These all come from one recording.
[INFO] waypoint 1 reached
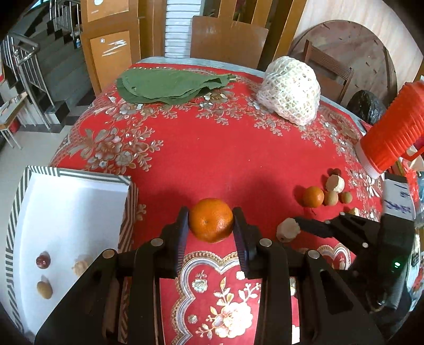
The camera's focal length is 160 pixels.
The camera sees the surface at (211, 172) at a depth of 22.3 cm.
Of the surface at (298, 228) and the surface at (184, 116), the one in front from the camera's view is the surface at (298, 228).
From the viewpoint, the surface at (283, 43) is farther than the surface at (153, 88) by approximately 33.2 cm.
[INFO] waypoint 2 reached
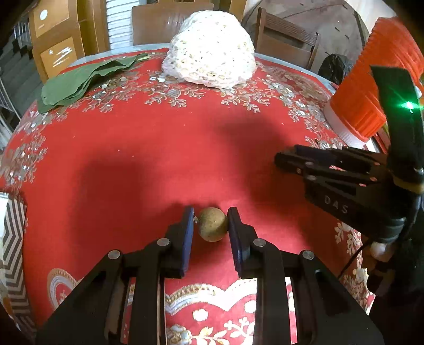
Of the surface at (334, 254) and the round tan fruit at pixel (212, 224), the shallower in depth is the round tan fruit at pixel (212, 224).
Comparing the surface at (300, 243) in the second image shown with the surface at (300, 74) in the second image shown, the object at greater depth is the surface at (300, 74) in the second image shown.
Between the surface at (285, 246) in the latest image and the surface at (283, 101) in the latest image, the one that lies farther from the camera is the surface at (283, 101) in the latest image.
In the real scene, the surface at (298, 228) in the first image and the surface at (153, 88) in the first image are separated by 35.0 cm, point to point.
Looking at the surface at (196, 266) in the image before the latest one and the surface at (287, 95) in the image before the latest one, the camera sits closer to the surface at (196, 266) in the image before the latest one.
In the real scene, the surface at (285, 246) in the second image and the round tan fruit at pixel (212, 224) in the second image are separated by 8.4 cm, point to point.
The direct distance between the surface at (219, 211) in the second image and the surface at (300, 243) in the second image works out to 9.8 cm.
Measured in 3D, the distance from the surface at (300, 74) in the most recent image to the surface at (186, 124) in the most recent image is 41.3 cm.
